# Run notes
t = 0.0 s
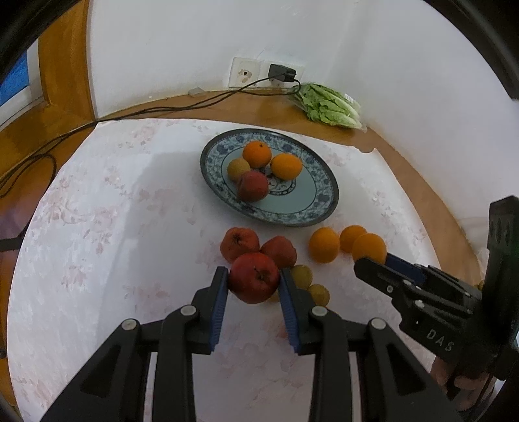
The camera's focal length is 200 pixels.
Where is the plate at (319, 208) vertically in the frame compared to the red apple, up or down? up
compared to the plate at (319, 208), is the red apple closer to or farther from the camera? closer
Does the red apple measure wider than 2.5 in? no
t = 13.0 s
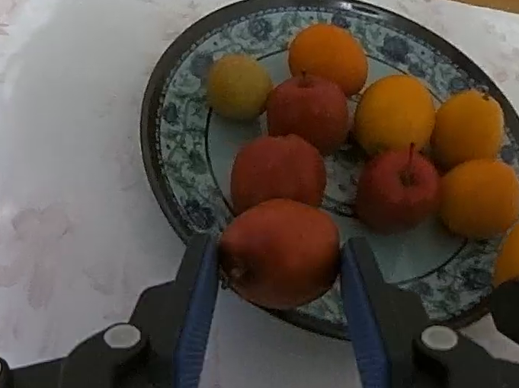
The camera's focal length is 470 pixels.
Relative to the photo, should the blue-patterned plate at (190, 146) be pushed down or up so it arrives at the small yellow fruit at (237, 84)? up
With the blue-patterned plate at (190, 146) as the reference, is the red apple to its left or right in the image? right
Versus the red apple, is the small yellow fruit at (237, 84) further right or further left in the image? left
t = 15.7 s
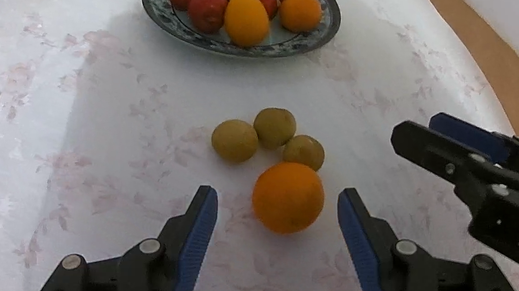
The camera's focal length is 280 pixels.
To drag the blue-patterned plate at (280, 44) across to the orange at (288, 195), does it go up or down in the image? down
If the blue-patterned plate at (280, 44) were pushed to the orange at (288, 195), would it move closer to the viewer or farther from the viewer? closer
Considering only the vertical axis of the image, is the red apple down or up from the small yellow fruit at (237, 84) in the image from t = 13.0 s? down
